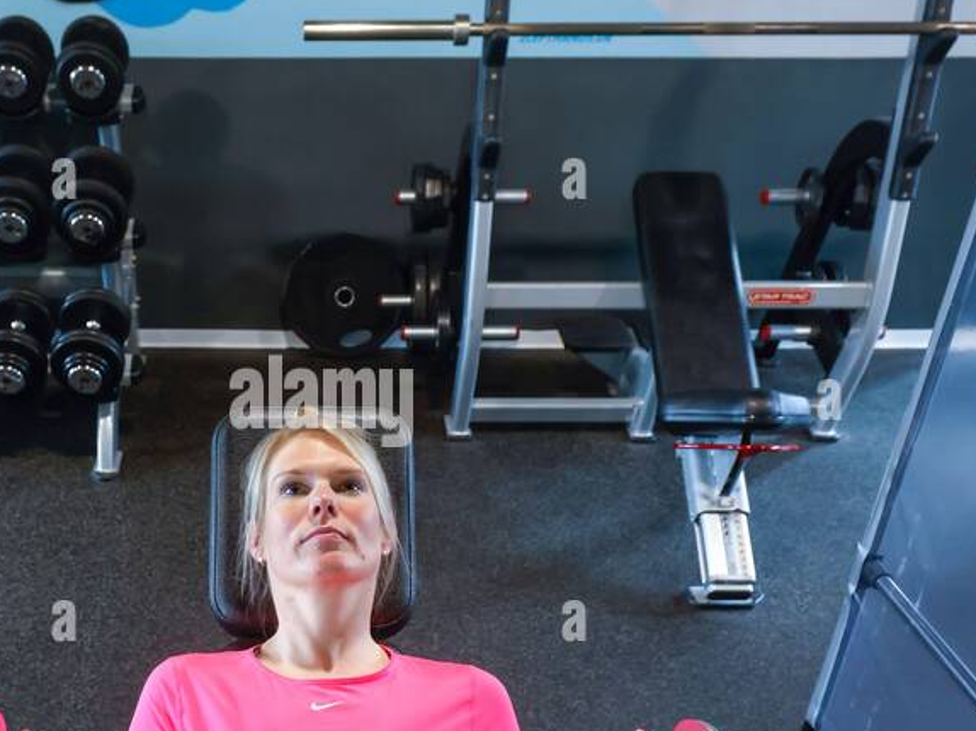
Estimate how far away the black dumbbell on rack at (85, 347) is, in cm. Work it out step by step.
Endpoints: (89, 291), (89, 403)
Actual size ≈ 27.5 cm
Size in pixels = 403 - 291 = 112 px
Focal length ≈ 1290 px
Depth = focal length * actual size / size in pixels = 1290 * 27.5 / 112 = 316.7 cm
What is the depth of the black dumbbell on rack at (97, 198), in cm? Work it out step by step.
Endpoints: (92, 146), (92, 263)
Actual size ≈ 27.9 cm
Size in pixels = 263 - 146 = 117 px
Depth = focal length * actual size / size in pixels = 1290 * 27.9 / 117 = 307.6 cm
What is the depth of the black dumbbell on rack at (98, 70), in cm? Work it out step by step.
Endpoints: (93, 14), (93, 125)
Actual size ≈ 26.2 cm
Size in pixels = 125 - 14 = 111 px
Depth = focal length * actual size / size in pixels = 1290 * 26.2 / 111 = 304.5 cm
